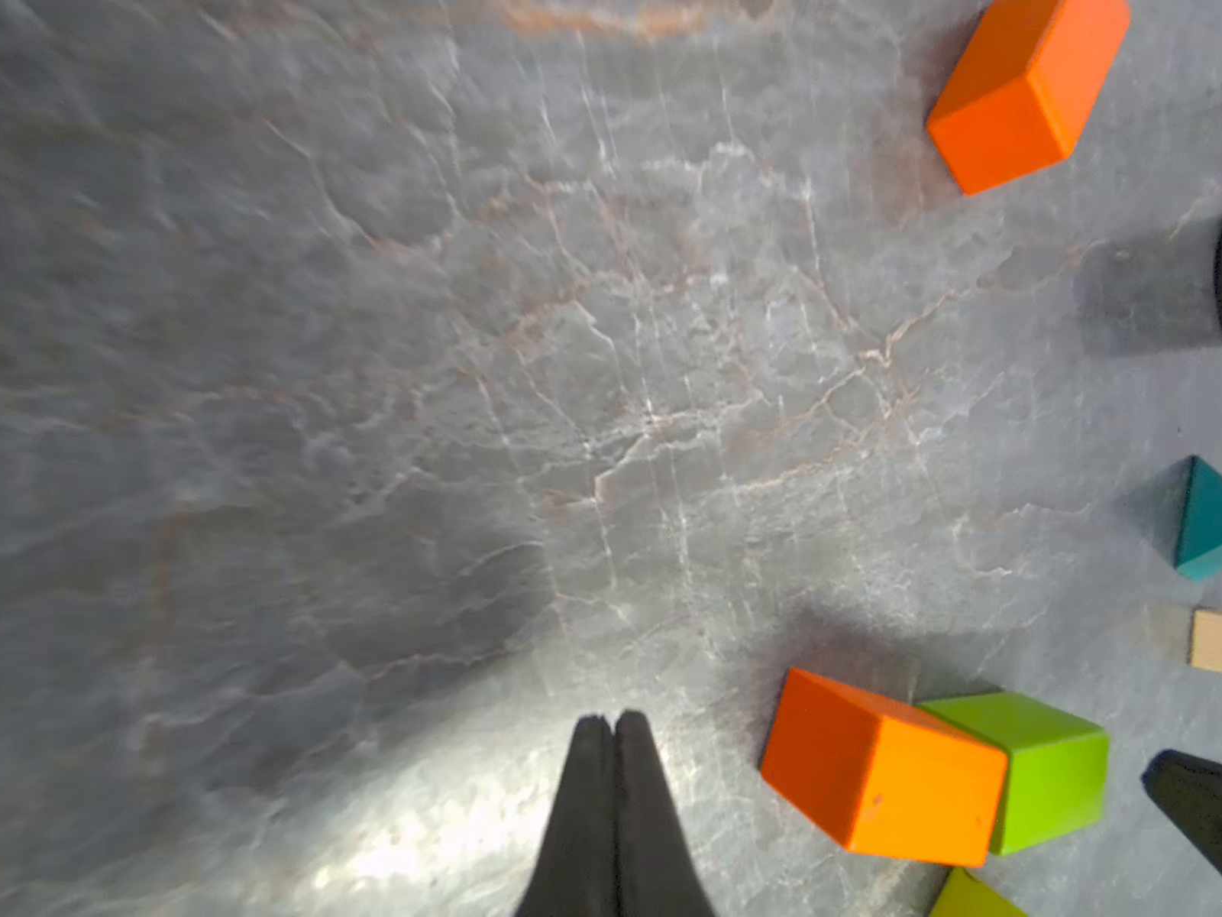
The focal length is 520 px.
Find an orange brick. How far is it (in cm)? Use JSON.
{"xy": [884, 775], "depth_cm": 12.0}
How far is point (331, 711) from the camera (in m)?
0.096
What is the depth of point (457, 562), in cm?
10.5
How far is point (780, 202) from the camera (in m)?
0.139
